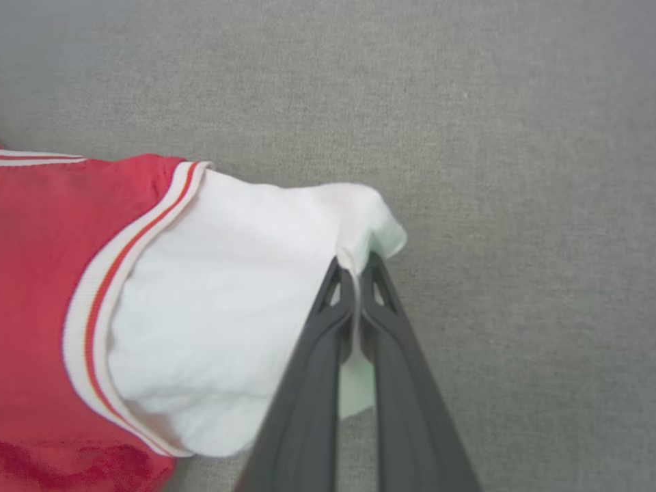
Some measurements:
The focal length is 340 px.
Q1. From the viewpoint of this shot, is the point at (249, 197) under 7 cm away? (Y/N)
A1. N

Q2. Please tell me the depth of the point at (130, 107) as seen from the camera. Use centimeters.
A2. 22.9 cm

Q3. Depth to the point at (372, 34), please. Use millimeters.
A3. 226 mm

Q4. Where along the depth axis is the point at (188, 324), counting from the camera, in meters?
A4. 0.135 m

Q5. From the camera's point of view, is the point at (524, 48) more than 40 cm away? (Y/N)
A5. N

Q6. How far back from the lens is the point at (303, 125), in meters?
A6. 0.207 m

